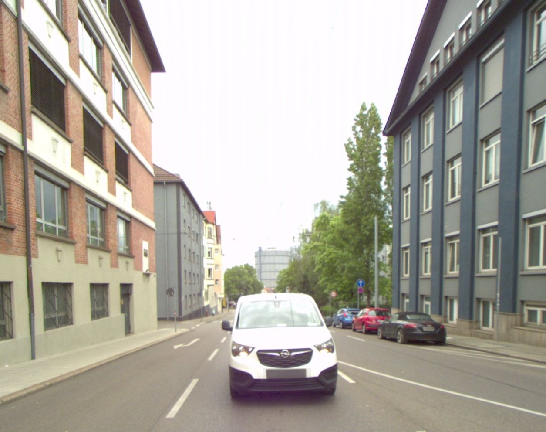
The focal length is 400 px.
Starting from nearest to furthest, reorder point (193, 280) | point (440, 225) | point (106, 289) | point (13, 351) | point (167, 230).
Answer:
point (13, 351) < point (106, 289) < point (440, 225) < point (167, 230) < point (193, 280)

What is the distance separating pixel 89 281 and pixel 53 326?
3218mm

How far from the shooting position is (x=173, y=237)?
3885 centimetres

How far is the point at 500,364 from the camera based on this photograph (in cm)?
1128

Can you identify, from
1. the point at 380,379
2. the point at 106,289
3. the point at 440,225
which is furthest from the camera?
the point at 440,225

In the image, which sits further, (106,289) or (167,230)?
(167,230)

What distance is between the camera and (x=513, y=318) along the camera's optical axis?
50.9 ft

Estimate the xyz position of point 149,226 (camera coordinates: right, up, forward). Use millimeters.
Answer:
(-8130, -749, 25954)

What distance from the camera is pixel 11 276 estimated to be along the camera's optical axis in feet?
33.7

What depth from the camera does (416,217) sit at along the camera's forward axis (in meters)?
25.5

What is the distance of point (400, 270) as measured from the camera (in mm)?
27680

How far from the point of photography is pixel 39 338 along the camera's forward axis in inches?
440

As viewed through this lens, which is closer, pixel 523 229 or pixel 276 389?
pixel 276 389

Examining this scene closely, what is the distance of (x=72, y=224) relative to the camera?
14572 mm

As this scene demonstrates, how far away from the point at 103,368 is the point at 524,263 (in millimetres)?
15521

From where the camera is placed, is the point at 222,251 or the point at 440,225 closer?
the point at 440,225

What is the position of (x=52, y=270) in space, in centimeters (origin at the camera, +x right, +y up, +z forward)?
(-731, -176, 1258)

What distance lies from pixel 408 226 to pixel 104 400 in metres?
23.7

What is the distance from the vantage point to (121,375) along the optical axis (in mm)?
9437

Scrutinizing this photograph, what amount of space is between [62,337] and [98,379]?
458cm

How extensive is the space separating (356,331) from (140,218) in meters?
14.8

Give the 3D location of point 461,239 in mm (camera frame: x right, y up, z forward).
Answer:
(9060, -1251, 20125)

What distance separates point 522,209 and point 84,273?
17081 mm
